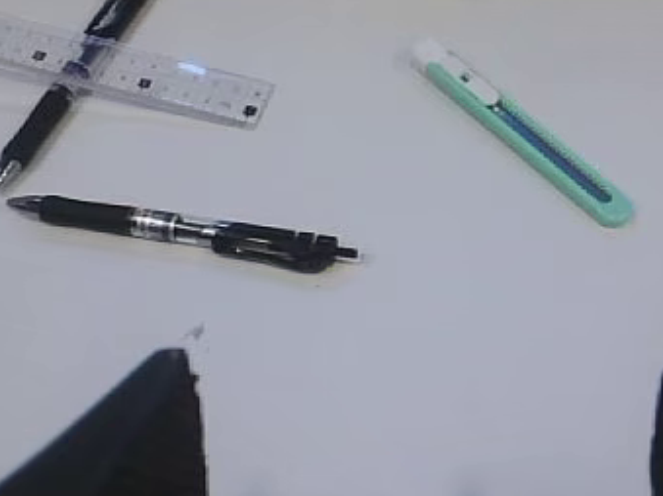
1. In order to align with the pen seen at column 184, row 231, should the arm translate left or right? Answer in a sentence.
In this image, the pen seen at column 184, row 231 sits on the gripper's left.
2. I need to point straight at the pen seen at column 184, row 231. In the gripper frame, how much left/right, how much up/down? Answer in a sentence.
To line the gripper up with the pen seen at column 184, row 231 in its own frame, it should move 92 millimeters to the left and 109 millimeters down.
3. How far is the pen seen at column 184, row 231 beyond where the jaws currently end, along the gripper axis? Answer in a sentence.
Along the gripper's pointing direction, the pen seen at column 184, row 231 lies ahead of the fingertips by 246 millimeters.
